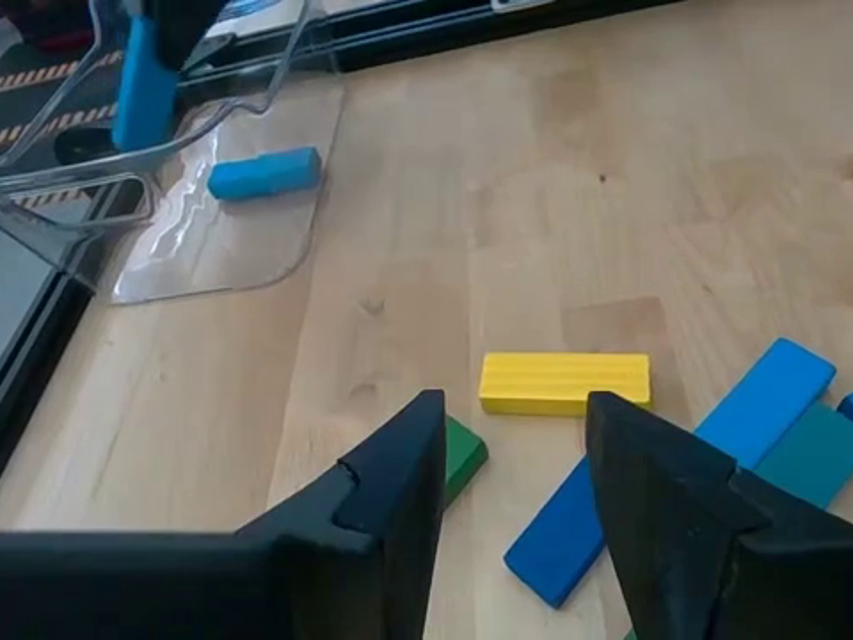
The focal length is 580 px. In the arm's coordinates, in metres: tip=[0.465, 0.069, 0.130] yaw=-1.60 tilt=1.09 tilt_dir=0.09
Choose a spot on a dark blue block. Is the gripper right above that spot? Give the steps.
Dark blue block: pixel (557, 548)
Going straight down, the gripper lands at: (573, 614)
Error right in the image ≈ -0.003 m
Error up in the image ≈ 0.019 m
Image right, in the arm's axes = (cos(yaw), sin(yaw)) = (cos(-1.60), sin(-1.60)) = (-0.029, -1.000)
Image up, in the arm's axes = (-sin(yaw), cos(yaw)) = (1.000, -0.029)
Move = error right × image right + error up × image up = -0.003 × (-0.029, -1.000) + 0.019 × (1.000, -0.029) = (0.019, 0.002) m
Goal = tip + move = (0.465, 0.069) + (0.019, 0.002) = (0.484, 0.071) m
Distance to move = √(0.019² + 0.002²) = 0.019 m
Lined up (within 0.02 m)? 0.019 < 0.02, so yes
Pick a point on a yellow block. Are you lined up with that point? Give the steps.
Yellow block: pixel (534, 383)
Going straight down, the gripper lands at: (573, 614)
Error right in the image ≈ -0.006 m
Error up in the image ≈ 0.089 m
Image right, in the arm's axes = (cos(yaw), sin(yaw)) = (cos(-1.60), sin(-1.60)) = (-0.029, -1.000)
Image up, in the arm's axes = (-sin(yaw), cos(yaw)) = (1.000, -0.029)
Move = error right × image right + error up × image up = -0.006 × (-0.029, -1.000) + 0.089 × (1.000, -0.029) = (0.089, 0.003) m
Goal = tip + move = (0.465, 0.069) + (0.089, 0.003) = (0.554, 0.072) m
Distance to move = √(0.089² + 0.003²) = 0.089 m
Lined up (within 0.02 m)? 0.089 ≥ 0.02, so no
